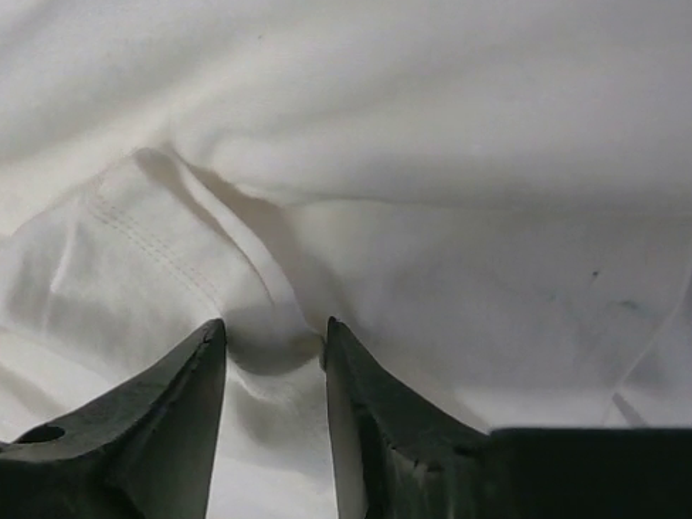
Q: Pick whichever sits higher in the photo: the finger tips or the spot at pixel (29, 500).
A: The finger tips.
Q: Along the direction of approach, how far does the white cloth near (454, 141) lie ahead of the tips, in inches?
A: About 0.7 in.
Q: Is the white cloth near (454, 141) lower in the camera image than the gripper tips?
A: No.
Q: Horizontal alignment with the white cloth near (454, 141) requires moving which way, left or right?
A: Right.
